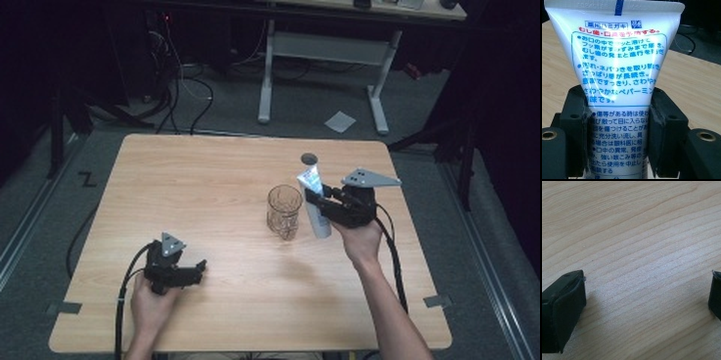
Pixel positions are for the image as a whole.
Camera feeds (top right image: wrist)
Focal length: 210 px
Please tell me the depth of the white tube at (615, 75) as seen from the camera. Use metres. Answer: 0.09
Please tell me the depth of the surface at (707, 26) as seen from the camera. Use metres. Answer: 1.68
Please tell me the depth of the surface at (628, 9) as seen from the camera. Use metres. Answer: 0.09
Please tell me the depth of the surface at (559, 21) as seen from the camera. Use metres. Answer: 0.09
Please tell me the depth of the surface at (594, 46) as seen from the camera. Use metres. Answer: 0.09
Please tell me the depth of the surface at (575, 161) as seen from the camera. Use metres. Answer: 0.08
